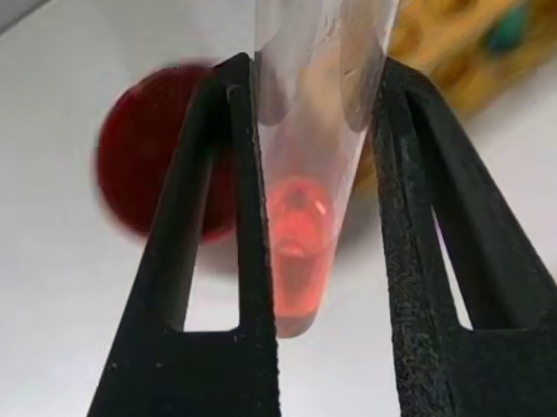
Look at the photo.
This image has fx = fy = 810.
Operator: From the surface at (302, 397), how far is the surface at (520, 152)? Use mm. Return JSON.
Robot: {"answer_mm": 155}
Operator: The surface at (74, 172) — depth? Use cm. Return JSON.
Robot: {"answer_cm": 44.8}
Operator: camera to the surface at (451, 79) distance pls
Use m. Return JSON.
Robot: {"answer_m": 0.386}
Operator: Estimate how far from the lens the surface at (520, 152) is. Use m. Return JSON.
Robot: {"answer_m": 0.390}
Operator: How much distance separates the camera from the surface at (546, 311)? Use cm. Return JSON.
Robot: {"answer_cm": 8.4}
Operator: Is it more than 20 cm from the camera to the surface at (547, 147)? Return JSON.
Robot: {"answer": true}
